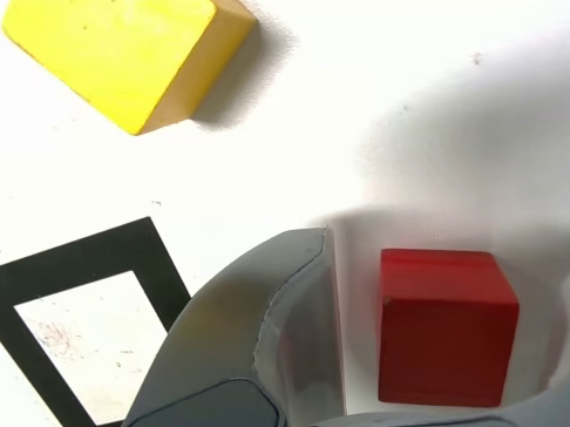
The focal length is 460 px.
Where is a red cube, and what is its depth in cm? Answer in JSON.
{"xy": [450, 309], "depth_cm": 13.2}
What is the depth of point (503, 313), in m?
0.131
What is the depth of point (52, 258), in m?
0.185
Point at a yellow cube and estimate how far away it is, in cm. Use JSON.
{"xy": [142, 56], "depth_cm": 11.1}
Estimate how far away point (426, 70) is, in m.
0.143
